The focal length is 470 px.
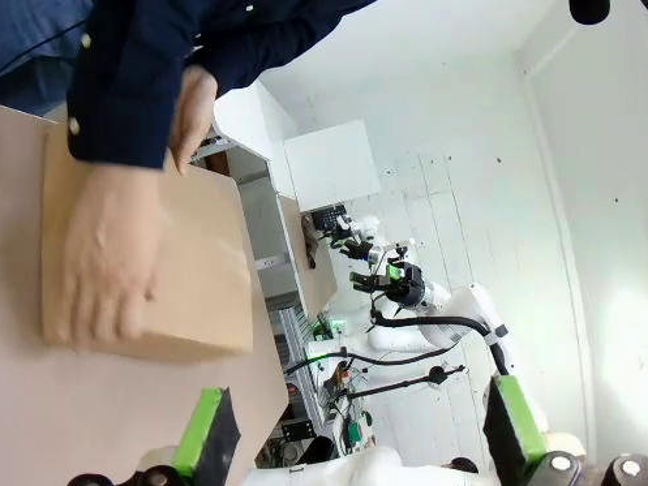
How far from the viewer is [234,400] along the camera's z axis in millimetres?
837

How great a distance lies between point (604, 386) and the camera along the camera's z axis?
2.942 metres

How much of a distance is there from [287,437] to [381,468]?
4.022ft

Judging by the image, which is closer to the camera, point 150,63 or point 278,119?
point 150,63

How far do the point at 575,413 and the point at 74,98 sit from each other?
148.63 inches

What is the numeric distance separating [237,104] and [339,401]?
1.616 m

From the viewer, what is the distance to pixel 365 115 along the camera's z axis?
10.431ft

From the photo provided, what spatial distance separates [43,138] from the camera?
18.72 inches

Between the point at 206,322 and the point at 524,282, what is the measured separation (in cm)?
295.3

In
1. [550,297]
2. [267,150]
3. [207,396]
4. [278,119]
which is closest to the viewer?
[207,396]

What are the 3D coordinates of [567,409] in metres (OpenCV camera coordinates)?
(1.849, 1.263, 3.115)

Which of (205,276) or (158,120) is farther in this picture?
(205,276)

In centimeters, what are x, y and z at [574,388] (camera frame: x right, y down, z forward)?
(188.0, 109.4, 310.3)

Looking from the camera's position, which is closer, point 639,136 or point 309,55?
point 639,136

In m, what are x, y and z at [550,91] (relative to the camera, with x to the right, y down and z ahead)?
(1.518, -1.016, 2.818)

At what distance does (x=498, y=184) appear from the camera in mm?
3087

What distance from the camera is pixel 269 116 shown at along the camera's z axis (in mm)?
2299

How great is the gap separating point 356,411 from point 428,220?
1353 mm

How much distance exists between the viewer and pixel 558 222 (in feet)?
10.004

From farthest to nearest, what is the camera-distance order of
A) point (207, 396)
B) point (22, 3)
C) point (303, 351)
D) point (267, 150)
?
point (303, 351), point (267, 150), point (22, 3), point (207, 396)

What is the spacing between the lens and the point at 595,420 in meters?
3.108

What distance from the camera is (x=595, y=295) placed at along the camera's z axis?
113.89 inches

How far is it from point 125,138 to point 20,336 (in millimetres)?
219
